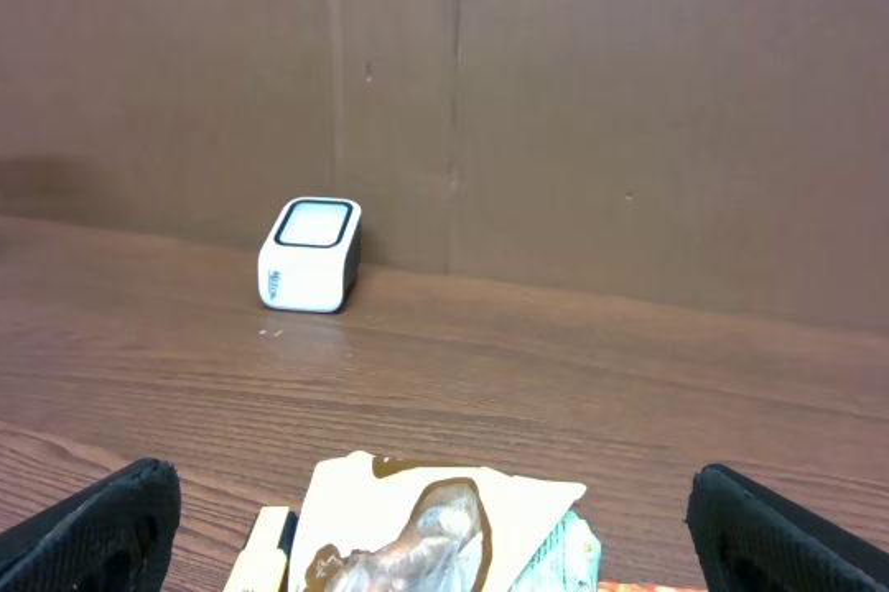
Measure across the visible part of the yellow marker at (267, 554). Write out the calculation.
Physical size ≈ 2.2 cm
Endpoints: (245, 545), (285, 561)
Apparent size = √((285 - 245)² + (561 - 545)²) = 43 px
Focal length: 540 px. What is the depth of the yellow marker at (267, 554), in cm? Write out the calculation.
Distance from the camera = focal length × physical size / apparent size = 540 × 2.2 / 43 = 27.6 cm
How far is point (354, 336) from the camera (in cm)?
50.4
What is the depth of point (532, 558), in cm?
24.9
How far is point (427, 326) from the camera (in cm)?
52.3
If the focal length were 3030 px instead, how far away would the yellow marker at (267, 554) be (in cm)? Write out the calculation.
Distance from the camera = focal length × physical size / apparent size = 3030 × 2.2 / 43 = 155.0 cm
